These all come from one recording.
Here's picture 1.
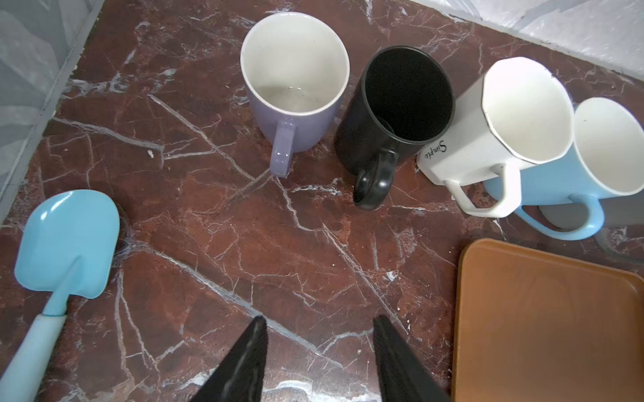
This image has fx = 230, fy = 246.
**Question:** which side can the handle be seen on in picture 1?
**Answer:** right

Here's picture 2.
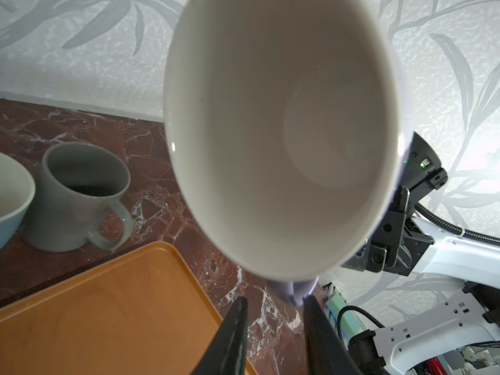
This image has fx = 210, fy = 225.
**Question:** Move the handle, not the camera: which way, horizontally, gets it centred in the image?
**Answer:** right

